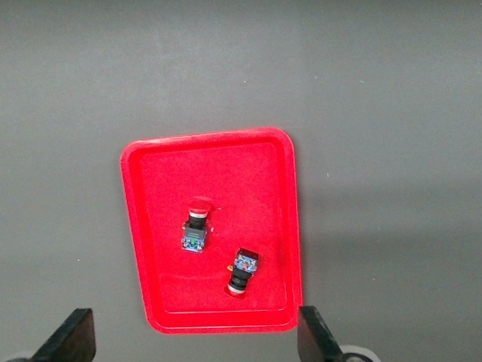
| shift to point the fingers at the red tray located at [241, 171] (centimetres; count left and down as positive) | -4, -7 |
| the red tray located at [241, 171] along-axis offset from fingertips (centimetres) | 39 |
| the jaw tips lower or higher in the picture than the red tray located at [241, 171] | lower |
